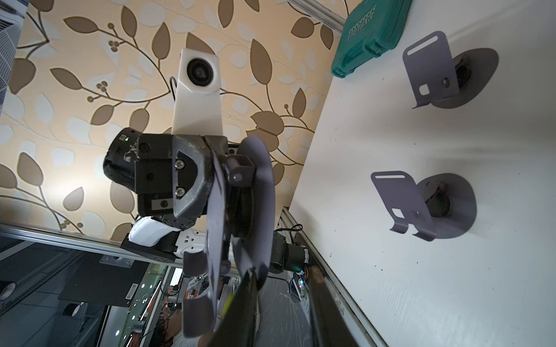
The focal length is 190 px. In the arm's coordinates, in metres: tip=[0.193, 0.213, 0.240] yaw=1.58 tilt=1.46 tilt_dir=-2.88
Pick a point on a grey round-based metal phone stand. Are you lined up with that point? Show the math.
Grey round-based metal phone stand: pixel (435, 205)
Where the gripper would land if it went straight down: (547, 332)
Gap right in the picture ≈ -0.015 m
Gap up in the picture ≈ 0.129 m
Picture right, in the arm's axes = (cos(yaw), sin(yaw)) = (cos(1.58), sin(1.58)) = (-0.009, 1.000)
Picture up, in the arm's axes = (-sin(yaw), cos(yaw)) = (-1.000, -0.009)
Move = gap right * picture right + gap up * picture up = -0.015 * (-0.009, 1.000) + 0.129 * (-1.000, -0.009) = (-0.129, -0.016) m
Target = tip + move = (0.193, 0.213) + (-0.129, -0.016) = (0.064, 0.197) m
Distance to move = sqrt((-0.129)^2 + (-0.016)^2) = 0.130 m
Lined up (within 0.02 m)? 0.130 >= 0.02, so no
